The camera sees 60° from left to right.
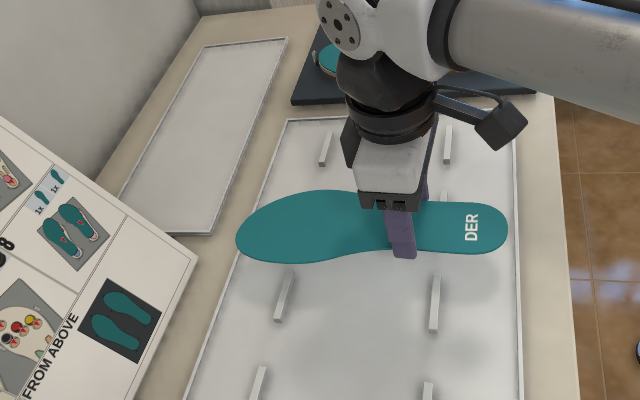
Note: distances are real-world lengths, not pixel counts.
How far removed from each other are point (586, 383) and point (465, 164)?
0.84 meters

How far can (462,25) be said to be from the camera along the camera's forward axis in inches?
11.54

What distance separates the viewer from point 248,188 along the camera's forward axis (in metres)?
0.70

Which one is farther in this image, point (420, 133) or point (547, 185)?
point (547, 185)

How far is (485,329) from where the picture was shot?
49.6 cm

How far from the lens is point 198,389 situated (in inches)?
20.55

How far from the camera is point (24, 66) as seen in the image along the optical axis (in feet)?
2.27

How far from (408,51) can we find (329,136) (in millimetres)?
393

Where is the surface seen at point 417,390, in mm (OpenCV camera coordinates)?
(83, 163, 473)

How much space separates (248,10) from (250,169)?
0.46 metres

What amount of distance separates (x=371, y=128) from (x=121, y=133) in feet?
1.92

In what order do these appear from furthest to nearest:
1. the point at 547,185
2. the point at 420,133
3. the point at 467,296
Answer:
the point at 547,185 → the point at 467,296 → the point at 420,133

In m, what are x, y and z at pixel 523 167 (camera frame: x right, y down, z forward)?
(0.229, -0.037, 0.622)

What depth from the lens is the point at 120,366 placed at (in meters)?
0.53

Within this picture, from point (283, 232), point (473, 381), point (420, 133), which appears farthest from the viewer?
point (283, 232)

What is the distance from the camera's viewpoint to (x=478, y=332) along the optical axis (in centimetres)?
49.6

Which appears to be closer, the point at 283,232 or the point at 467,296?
the point at 467,296

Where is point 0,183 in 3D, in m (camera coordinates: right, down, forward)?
(-0.293, -0.015, 0.507)

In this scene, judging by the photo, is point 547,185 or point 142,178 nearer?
point 547,185

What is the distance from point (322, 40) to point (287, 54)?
0.208 ft

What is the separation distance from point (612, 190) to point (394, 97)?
4.612ft

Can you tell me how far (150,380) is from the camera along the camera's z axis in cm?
54.6

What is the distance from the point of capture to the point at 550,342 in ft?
1.57
